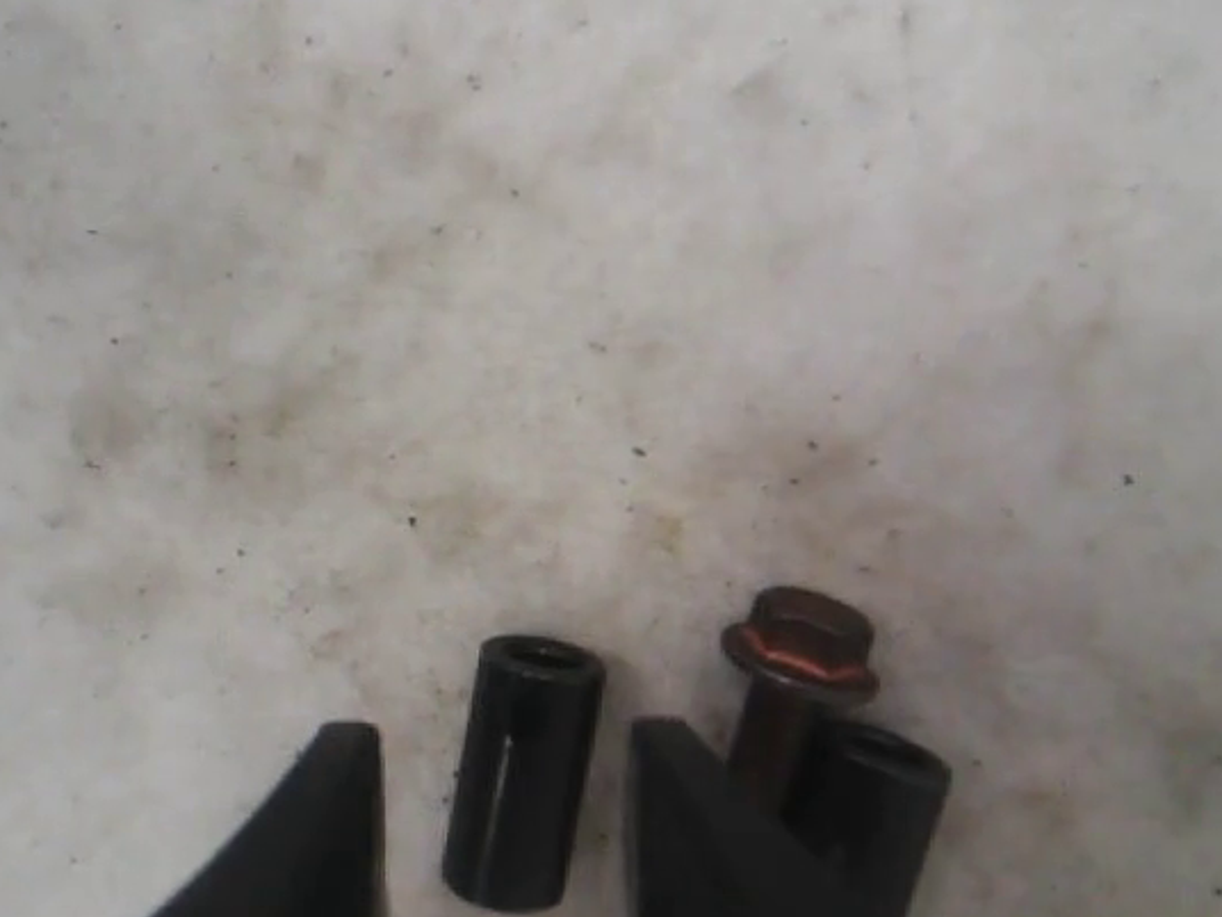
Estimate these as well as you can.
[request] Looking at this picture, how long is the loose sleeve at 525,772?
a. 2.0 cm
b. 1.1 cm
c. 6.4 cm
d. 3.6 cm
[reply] d. 3.6 cm
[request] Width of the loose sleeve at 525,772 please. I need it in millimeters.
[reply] 17 mm
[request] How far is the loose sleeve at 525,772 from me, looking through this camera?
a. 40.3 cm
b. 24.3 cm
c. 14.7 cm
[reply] c. 14.7 cm
